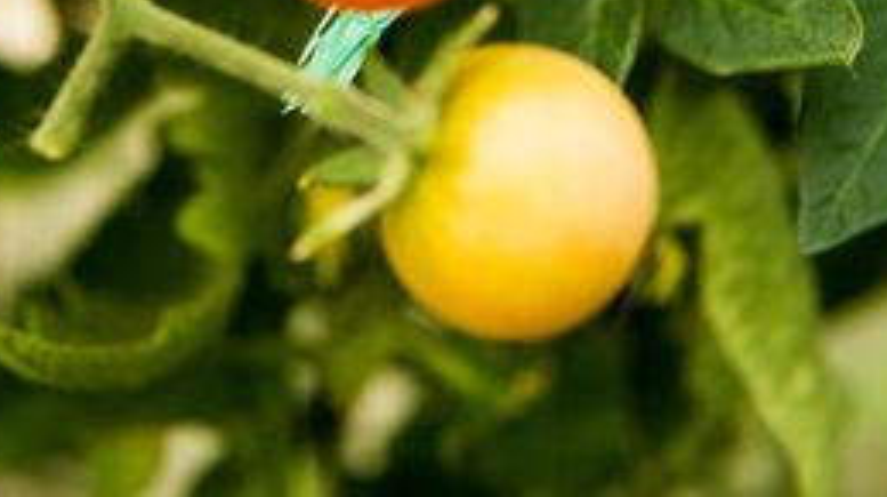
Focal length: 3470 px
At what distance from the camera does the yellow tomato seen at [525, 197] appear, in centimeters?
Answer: Maybe 36.6 centimeters.
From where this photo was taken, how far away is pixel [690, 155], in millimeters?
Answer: 493 millimeters, roughly.
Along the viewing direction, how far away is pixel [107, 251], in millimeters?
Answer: It's roughly 602 millimeters from the lens.
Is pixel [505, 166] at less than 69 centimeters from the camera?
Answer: yes
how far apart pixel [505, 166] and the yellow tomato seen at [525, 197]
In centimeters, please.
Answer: I get 0.4 centimeters.
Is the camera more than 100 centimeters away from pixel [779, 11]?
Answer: no
